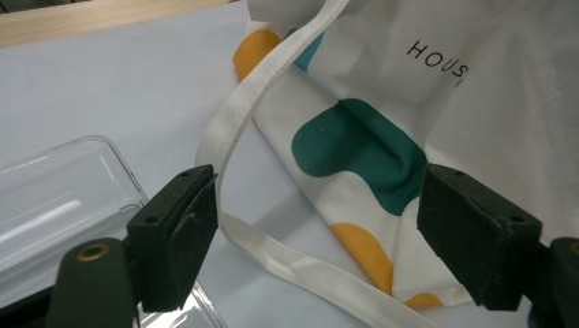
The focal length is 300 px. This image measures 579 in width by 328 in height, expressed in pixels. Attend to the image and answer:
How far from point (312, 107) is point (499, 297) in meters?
0.198

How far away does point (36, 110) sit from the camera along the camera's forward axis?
254mm

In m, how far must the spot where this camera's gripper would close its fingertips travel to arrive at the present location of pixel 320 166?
0.128

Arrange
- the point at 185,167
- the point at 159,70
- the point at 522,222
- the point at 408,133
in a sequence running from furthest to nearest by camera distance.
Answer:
the point at 159,70
the point at 185,167
the point at 408,133
the point at 522,222

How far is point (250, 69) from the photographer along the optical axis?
280 millimetres

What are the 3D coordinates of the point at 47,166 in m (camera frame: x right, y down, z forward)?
(-0.188, 0.002, 0.227)

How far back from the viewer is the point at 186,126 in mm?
272

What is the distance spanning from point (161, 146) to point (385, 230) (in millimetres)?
197

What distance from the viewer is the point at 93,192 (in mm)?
223

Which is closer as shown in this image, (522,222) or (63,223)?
(522,222)

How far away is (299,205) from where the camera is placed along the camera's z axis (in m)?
0.247

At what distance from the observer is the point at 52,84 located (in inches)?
10.73

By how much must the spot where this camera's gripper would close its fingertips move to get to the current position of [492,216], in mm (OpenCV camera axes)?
(38, 5, -45)

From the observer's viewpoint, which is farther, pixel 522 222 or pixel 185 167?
pixel 185 167

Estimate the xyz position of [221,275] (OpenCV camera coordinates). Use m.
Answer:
(-0.047, 0.077, 0.206)

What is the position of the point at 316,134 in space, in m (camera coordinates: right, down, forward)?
(0.022, -0.024, 0.244)

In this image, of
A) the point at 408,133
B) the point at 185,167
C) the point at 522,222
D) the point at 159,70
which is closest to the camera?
the point at 522,222

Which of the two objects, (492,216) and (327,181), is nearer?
(492,216)

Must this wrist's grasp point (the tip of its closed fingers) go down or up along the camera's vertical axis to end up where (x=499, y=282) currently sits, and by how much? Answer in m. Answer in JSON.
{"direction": "down", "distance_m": 0.019}

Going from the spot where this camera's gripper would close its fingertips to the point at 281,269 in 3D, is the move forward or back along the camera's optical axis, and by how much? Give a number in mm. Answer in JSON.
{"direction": "forward", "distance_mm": 98}

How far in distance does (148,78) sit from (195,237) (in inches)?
10.61

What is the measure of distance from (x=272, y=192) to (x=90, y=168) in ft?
0.477

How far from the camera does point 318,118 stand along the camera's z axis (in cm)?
24.6

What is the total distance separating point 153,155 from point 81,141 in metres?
0.060

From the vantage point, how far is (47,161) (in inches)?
9.02

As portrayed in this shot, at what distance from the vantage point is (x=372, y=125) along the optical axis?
0.232 metres

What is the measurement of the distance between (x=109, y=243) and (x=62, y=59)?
1.034ft
